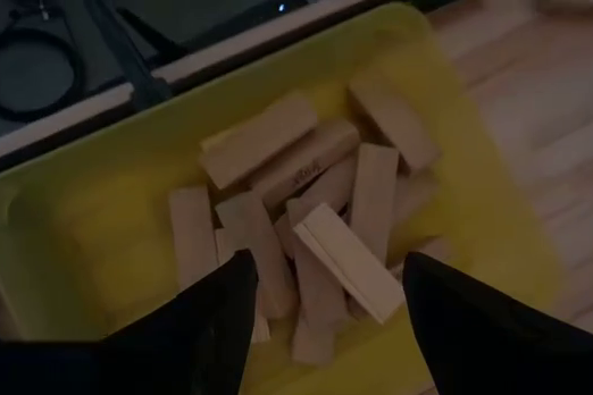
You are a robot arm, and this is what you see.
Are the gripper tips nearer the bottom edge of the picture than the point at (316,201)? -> yes
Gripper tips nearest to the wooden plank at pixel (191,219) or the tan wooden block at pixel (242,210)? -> tan wooden block
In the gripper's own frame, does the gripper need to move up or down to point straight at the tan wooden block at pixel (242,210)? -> down
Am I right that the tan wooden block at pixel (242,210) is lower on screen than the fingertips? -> no
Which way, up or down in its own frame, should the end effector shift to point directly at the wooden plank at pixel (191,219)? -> down
